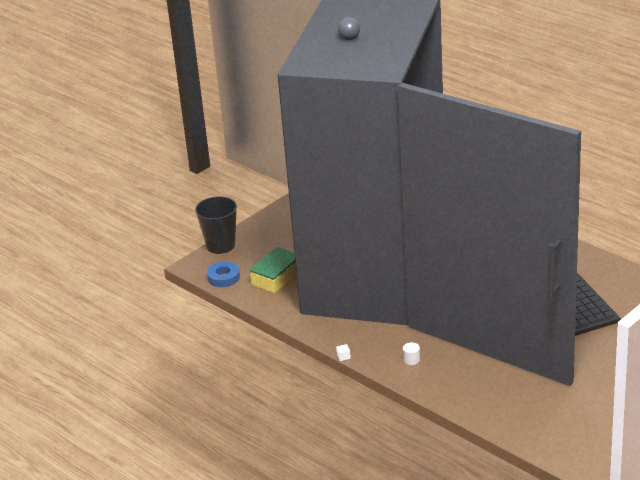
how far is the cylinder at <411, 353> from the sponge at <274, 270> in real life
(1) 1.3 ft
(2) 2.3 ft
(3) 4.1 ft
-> (1) 1.3 ft
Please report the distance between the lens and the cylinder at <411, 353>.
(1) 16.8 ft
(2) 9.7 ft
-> (2) 9.7 ft
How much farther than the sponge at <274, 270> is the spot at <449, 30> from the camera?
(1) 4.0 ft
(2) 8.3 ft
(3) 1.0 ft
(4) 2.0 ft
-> (2) 8.3 ft
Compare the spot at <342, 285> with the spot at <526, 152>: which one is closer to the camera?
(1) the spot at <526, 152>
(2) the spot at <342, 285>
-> (1) the spot at <526, 152>
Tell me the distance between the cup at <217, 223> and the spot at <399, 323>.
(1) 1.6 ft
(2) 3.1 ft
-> (1) 1.6 ft
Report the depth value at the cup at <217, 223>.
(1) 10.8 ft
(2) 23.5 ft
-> (1) 10.8 ft
